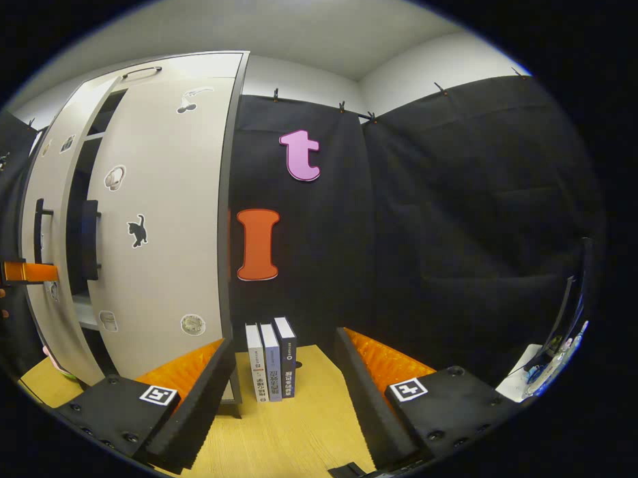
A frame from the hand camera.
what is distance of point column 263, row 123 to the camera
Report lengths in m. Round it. roughly 0.80 metres
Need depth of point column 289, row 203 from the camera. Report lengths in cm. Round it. roughly 82 centimetres
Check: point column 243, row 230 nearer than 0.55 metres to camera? nope
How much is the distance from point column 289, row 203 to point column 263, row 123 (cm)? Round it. roughly 43 centimetres
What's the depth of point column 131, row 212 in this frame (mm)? roughly 255 millimetres
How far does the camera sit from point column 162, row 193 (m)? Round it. roughly 0.28 metres
